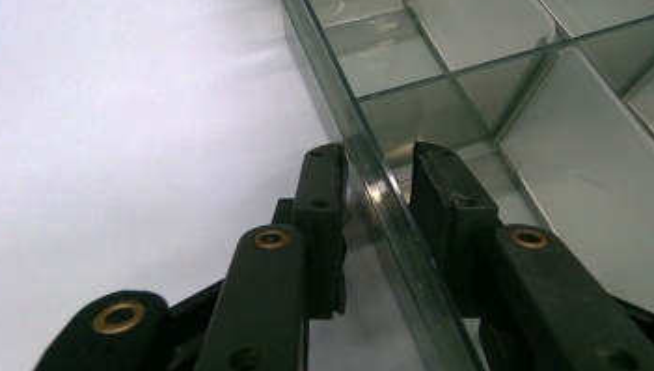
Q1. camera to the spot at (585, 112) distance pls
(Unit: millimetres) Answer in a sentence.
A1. The spot at (585, 112) lies at roughly 82 millimetres from the camera.

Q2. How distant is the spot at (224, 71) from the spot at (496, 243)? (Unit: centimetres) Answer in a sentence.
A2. The 3D distance between the spot at (496, 243) and the spot at (224, 71) comes to 10.5 centimetres.

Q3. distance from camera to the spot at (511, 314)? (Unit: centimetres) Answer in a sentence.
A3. The spot at (511, 314) is at a depth of 5.9 centimetres.

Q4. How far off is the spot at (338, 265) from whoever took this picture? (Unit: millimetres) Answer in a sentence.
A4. The distance between the lens and the spot at (338, 265) is 74 millimetres.

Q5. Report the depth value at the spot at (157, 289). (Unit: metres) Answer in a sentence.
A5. Relative to the camera, the spot at (157, 289) sits at a depth of 0.104 metres.

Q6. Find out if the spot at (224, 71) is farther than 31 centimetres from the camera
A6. No.

